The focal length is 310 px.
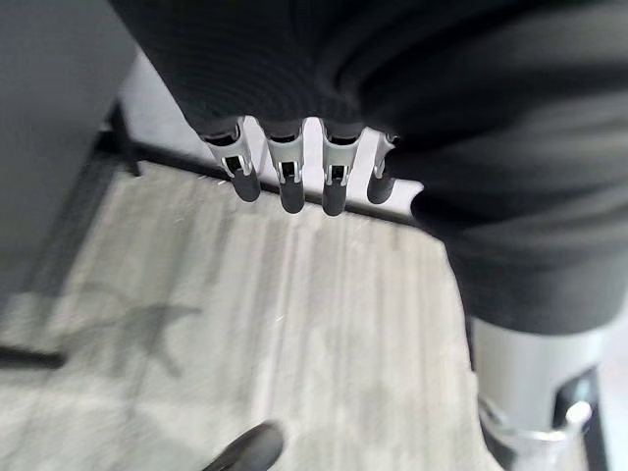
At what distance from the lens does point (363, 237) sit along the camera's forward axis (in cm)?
80.7

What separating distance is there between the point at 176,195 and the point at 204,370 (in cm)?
36.8

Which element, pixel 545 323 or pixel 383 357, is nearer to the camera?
pixel 545 323

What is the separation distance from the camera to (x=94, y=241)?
57.5 centimetres

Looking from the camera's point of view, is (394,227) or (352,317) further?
(394,227)

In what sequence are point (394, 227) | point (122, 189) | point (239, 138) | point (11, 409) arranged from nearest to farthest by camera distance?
1. point (239, 138)
2. point (11, 409)
3. point (122, 189)
4. point (394, 227)

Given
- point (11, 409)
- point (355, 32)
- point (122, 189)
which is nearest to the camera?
point (355, 32)

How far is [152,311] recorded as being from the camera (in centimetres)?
56.1

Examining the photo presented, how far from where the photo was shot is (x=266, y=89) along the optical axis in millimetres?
75

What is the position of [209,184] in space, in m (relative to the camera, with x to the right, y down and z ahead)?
(-0.256, -0.160, 0.706)

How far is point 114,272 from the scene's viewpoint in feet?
1.855

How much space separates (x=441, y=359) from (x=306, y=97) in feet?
2.598

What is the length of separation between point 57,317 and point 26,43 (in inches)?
16.97

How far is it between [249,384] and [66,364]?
0.953 ft

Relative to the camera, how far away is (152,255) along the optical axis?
0.602 meters

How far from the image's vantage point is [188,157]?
677 mm

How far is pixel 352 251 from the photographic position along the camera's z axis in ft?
2.550

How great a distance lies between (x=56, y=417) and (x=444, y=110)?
2.092 feet

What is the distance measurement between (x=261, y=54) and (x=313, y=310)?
2.080 ft

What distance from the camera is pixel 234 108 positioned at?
0.275 ft

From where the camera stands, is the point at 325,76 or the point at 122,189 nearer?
the point at 325,76

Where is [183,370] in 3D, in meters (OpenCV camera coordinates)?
(-0.240, 0.203, 0.542)

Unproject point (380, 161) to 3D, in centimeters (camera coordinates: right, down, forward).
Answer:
(2.3, -3.6, 11.8)
